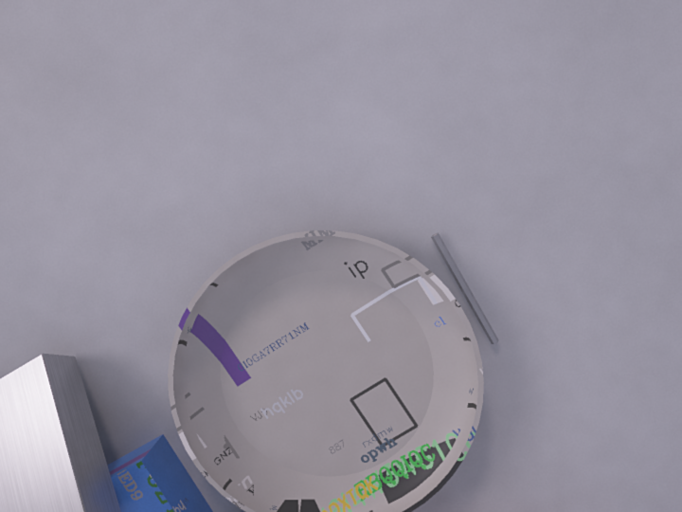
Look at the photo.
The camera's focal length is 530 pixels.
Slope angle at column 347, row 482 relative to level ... 22°
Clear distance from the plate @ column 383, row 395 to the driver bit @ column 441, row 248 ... 10 millimetres
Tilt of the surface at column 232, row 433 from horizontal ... 22°
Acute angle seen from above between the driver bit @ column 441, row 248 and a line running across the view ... 60°
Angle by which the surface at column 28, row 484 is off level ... 25°
